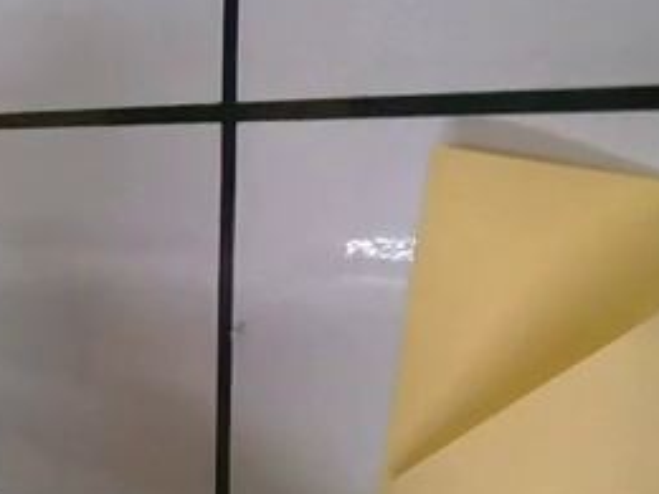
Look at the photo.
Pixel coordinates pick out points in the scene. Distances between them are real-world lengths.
the spot at (155, 431) ↔ the spot at (391, 414) distance: 60 millimetres
the spot at (145, 464) distance from lens: 218 millimetres
the spot at (391, 414)/the spot at (637, 125) farther from lens: the spot at (391, 414)
additional distance the spot at (125, 148) beyond the spot at (652, 143): 61 millimetres
the spot at (155, 431) distance from viewpoint: 216 millimetres
lens-to-spot at (89, 269) distance: 225 millimetres
est. distance the spot at (652, 143) to the spot at (89, 269): 126 millimetres
